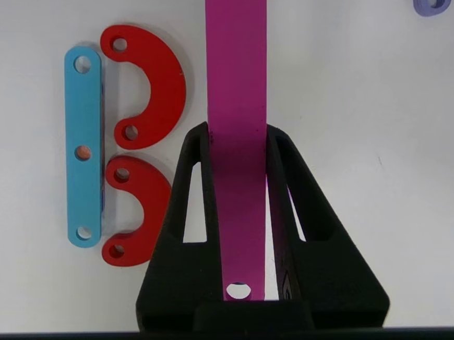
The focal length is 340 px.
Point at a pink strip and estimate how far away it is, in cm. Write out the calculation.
Location: (245, 156)
Endpoints: (210, 132), (266, 132)
Size in the image = 266 - 210 = 56 px
True size ≈ 2.0 cm
Distance = focal length × true size / size in the image = 340 × 2.0 / 56 = 12.1 cm
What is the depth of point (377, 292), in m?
0.067
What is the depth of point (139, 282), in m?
0.226
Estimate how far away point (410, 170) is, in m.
0.215
